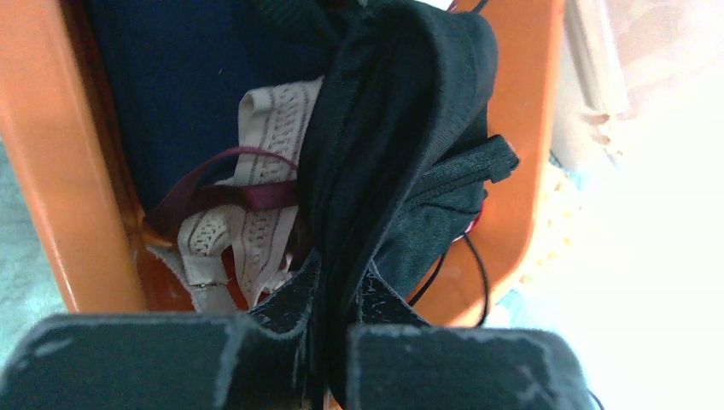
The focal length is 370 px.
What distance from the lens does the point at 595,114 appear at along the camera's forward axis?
1.194 ft

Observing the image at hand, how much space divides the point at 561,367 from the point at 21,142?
0.102m

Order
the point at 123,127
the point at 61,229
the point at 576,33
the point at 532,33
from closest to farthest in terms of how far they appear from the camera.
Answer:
the point at 61,229
the point at 123,127
the point at 532,33
the point at 576,33

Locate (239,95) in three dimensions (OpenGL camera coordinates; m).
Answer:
(-0.049, 0.045, -0.147)

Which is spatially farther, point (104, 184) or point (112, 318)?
point (104, 184)

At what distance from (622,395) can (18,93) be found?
927mm

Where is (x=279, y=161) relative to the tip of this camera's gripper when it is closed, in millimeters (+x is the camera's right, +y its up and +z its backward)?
(-28, 37, -4)

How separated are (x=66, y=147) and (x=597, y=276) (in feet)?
2.744

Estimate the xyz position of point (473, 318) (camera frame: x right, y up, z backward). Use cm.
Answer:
(7.4, -7.3, -24.3)

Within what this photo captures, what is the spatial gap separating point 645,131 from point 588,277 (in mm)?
444

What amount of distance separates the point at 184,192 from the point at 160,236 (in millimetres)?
32

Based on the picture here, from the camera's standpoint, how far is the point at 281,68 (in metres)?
0.147

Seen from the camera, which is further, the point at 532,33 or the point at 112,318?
the point at 532,33

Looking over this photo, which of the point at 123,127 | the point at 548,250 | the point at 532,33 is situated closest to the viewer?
the point at 123,127

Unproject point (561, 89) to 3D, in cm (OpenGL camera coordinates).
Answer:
(19.6, 11.6, -35.8)

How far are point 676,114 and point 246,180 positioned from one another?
39.0 cm

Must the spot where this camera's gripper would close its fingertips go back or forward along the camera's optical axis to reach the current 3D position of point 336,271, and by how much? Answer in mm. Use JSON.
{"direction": "back", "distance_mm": 42}

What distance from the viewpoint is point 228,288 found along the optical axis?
188 mm

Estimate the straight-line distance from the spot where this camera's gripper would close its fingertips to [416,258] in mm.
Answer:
48

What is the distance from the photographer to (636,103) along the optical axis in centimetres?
33.6

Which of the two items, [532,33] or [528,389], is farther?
[532,33]

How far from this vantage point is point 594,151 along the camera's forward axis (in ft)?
1.459

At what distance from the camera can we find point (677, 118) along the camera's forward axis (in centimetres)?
34.1

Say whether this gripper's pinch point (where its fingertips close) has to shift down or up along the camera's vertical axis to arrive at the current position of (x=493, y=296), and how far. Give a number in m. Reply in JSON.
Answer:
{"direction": "down", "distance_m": 0.045}

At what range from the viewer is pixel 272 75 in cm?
14.8

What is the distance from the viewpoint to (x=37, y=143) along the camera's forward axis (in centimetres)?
7.7

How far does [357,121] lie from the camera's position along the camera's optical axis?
104mm
